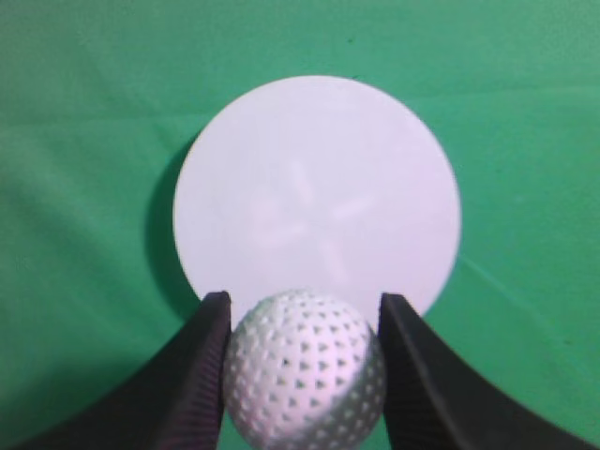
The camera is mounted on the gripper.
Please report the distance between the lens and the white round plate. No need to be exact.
roughly 19 cm
